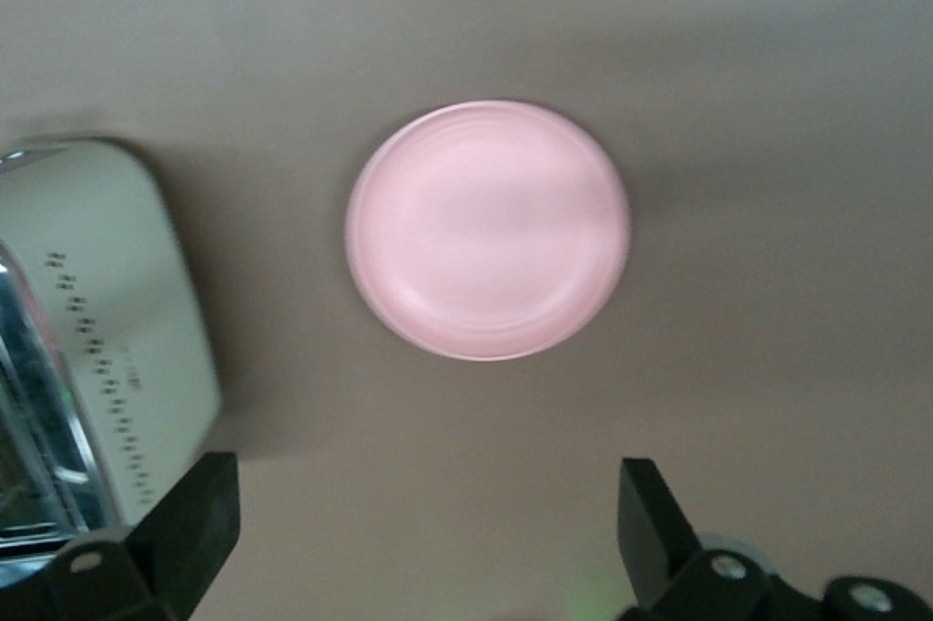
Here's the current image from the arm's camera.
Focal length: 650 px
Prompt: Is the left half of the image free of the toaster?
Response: No

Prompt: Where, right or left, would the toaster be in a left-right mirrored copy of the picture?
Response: Right

